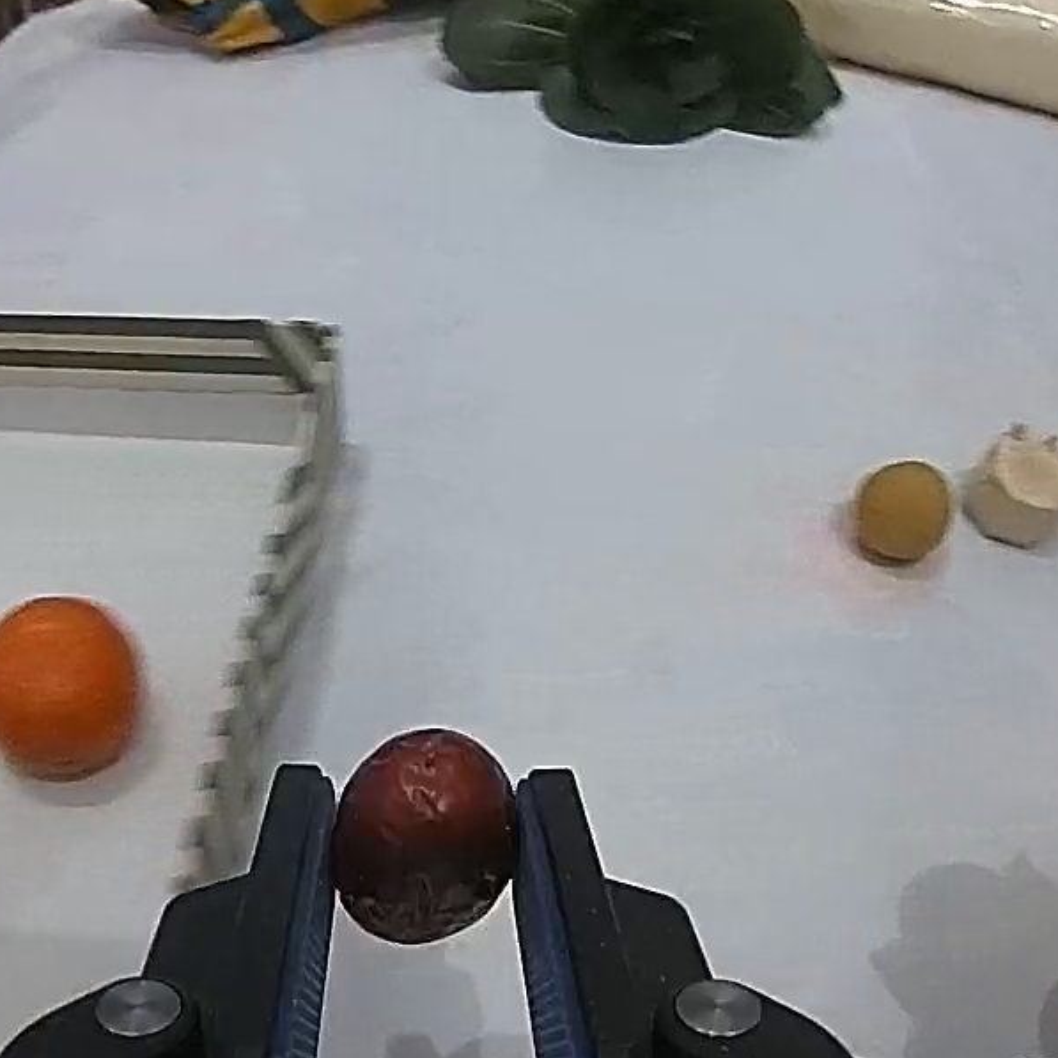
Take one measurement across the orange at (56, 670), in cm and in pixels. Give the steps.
Actual span ≈ 3.4 cm
Opposite edges: (56, 598), (56, 778)
Span in the image = 778 - 598 = 180 px
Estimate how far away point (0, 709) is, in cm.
18.8
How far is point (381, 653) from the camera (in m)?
0.230
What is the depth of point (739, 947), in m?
0.181
